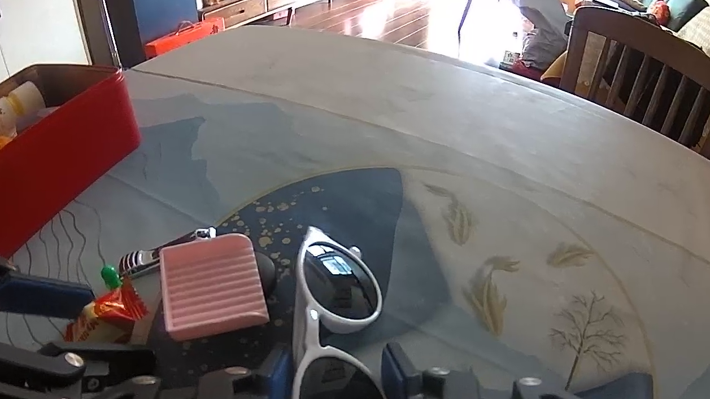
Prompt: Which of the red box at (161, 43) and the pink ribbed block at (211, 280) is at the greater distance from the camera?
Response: The red box

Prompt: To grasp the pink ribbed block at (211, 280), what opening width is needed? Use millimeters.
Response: 42 millimeters

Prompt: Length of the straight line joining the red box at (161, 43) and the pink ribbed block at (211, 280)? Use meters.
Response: 2.167 meters

